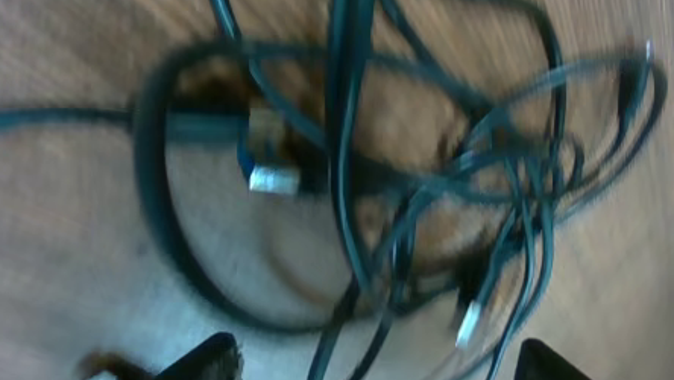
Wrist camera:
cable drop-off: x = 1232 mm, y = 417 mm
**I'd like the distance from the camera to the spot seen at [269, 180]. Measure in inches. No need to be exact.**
Approx. 5 inches

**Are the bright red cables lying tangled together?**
The tangled cables are dark blue-green or black, not bright red.

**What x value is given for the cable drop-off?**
1232 mm

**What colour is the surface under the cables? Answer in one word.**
Brown

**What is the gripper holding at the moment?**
The gripper does not appear to be holding anything.

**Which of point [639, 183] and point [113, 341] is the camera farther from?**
Point [639, 183]

